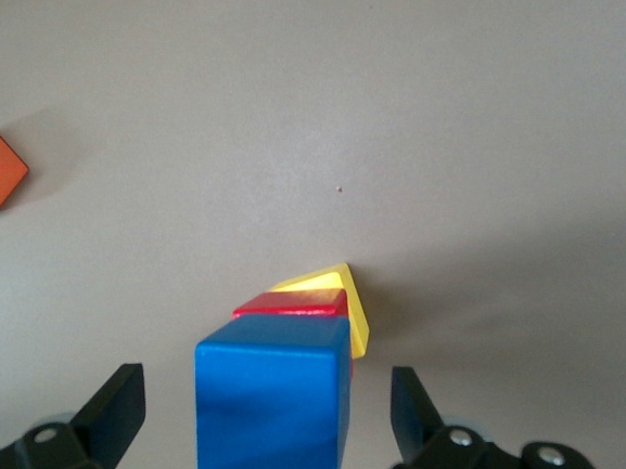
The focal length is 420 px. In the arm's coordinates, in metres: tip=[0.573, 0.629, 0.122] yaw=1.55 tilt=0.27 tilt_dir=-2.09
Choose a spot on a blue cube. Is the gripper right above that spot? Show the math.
Blue cube: pixel (272, 407)
Going straight down, the gripper lands at: (272, 377)
Error right in the image: about 0.007 m
Error up in the image: about -0.002 m
Image right, in the arm's axes = (cos(yaw), sin(yaw)) = (cos(1.55), sin(1.55)) = (0.021, 1.000)
Image up, in the arm's axes = (-sin(yaw), cos(yaw)) = (-1.000, 0.021)
Move = error right * image right + error up * image up = 0.007 * (0.021, 1.000) + (-0.002) * (-1.000, 0.021) = (0.002, 0.007) m
New position = tip + move = (0.573, 0.629) + (0.002, 0.007) = (0.575, 0.636) m
Distance to move = sqrt(0.002^2 + 0.007^2) = 0.007 m
Lined up (within 0.02 m)? 0.007 < 0.02, so yes
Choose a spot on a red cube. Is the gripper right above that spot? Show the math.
Red cube: pixel (291, 305)
Going straight down, the gripper lands at: (272, 377)
Error right in the image: about 0.000 m
Error up in the image: about 0.022 m
Image right, in the arm's axes = (cos(yaw), sin(yaw)) = (cos(1.55), sin(1.55)) = (0.021, 1.000)
Image up, in the arm's axes = (-sin(yaw), cos(yaw)) = (-1.000, 0.021)
Move = error right * image right + error up * image up = 0.000 * (0.021, 1.000) + 0.022 * (-1.000, 0.021) = (-0.022, 0.000) m
New position = tip + move = (0.573, 0.629) + (-0.022, 0.000) = (0.551, 0.629) m
Distance to move = sqrt((-0.022)^2 + 0.000^2) = 0.022 m
Lined up (within 0.02 m)? 0.022 >= 0.02, so no
